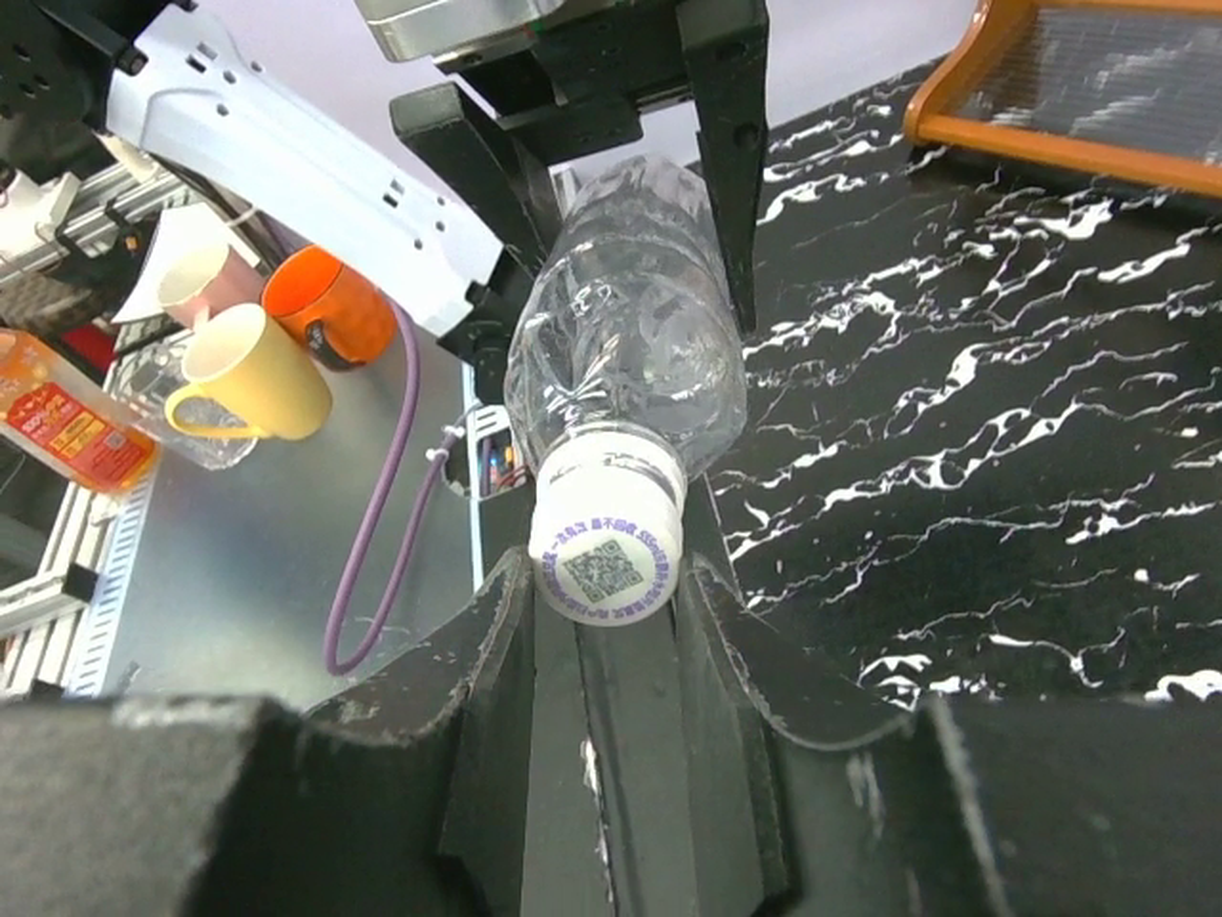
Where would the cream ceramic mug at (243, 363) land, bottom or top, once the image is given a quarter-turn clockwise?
top
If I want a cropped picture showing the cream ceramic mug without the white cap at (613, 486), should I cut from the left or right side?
right
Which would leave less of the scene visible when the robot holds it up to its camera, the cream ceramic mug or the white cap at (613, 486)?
the cream ceramic mug
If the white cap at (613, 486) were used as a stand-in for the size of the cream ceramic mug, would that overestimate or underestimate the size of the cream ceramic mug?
underestimate
